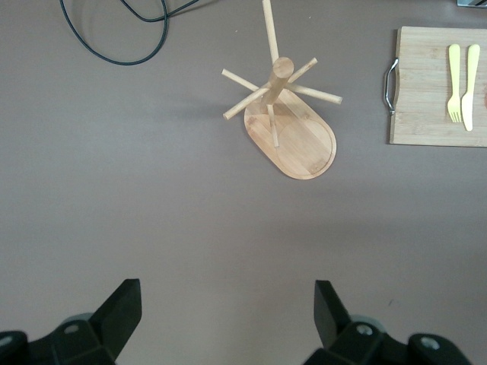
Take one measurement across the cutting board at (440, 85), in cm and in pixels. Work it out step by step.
True size ≈ 23.8 cm
Opposite edges: (438, 145), (442, 28)
Apparent size = √((442 - 438)² + (145 - 28)²) = 117 px
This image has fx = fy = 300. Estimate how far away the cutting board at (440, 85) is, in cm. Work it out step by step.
Depth = focal length × true size / apparent size = 300 × 23.8 / 117 = 61.0 cm
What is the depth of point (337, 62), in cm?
61.8
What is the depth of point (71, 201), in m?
0.64
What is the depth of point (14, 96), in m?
0.62
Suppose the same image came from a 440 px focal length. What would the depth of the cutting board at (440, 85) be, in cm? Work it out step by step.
Depth = focal length × true size / apparent size = 440 × 23.8 / 117 = 89.5 cm
